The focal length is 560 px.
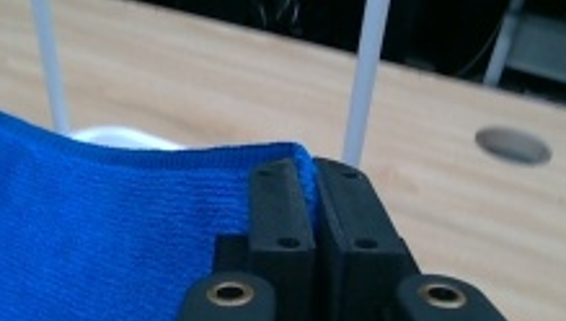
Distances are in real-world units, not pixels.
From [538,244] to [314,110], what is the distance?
177 mm

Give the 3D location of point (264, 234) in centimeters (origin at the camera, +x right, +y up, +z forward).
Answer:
(-0.3, -1.1, 8.2)

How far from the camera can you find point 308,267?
78 millimetres

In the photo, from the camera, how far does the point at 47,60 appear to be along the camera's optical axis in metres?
0.268

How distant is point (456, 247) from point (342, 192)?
0.212 metres

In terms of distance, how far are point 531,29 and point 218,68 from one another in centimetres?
128.4

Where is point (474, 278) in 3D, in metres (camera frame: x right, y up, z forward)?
(0.092, -0.057, 0.273)

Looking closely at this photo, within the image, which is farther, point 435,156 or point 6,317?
point 435,156

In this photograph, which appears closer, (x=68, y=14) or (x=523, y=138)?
(x=523, y=138)

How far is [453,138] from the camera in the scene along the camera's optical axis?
15.40 inches

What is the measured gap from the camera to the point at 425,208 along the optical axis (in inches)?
12.52

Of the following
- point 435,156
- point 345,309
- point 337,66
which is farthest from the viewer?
point 337,66

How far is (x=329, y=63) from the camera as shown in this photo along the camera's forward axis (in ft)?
1.596

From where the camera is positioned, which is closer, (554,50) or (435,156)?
(435,156)

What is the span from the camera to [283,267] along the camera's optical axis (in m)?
0.077

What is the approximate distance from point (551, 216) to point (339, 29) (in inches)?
71.14

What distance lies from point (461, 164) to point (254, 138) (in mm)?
133

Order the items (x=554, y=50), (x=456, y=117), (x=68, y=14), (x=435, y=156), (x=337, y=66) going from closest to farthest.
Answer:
(x=435, y=156) → (x=456, y=117) → (x=337, y=66) → (x=68, y=14) → (x=554, y=50)

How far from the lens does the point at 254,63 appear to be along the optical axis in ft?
1.558

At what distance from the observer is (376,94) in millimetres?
440

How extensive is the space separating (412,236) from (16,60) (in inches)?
13.33

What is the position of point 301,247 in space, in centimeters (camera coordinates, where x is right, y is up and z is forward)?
(0.2, -1.2, 7.9)

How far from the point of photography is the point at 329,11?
6.803 ft
